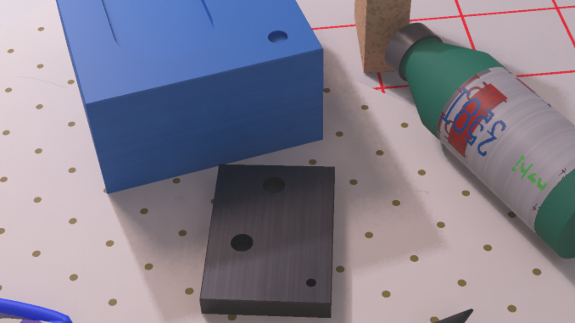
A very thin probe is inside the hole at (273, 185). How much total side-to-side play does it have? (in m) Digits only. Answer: 0.011
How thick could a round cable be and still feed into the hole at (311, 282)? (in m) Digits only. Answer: 0.005
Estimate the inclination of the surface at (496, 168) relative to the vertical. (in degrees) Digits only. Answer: 16
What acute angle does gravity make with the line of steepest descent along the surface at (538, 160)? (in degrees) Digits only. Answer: 55
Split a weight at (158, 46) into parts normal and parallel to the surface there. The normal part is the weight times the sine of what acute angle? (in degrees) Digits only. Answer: 90
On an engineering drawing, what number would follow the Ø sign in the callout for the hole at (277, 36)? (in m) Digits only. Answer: 0.010
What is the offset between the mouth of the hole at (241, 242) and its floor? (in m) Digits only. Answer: 0.007
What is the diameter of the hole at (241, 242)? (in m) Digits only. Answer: 0.011
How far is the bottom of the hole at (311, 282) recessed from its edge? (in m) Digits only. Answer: 0.006
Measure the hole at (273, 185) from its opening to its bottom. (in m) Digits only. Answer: 0.004
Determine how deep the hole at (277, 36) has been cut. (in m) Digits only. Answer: 0.003
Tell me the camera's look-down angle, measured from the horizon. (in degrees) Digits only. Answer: 46
